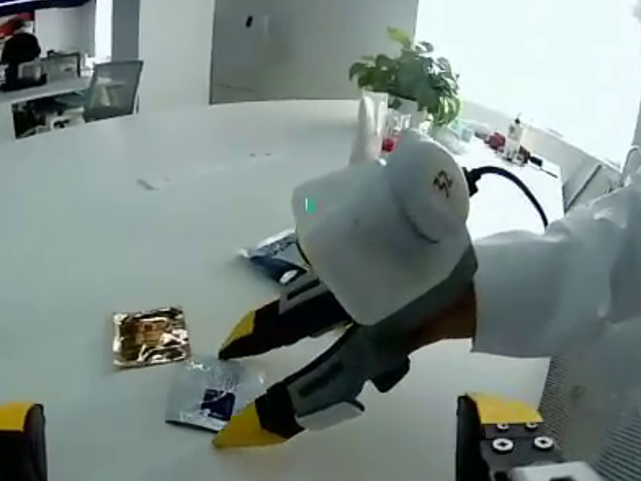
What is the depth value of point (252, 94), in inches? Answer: The camera is 130.6in from point (252, 94).
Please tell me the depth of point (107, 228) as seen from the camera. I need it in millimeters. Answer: I'd estimate 374mm.
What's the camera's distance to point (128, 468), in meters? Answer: That's 0.155m.
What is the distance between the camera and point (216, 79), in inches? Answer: Close to 137.6in.
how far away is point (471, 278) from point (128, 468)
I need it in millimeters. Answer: They're about 227mm apart.
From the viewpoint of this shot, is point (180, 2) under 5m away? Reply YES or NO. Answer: YES
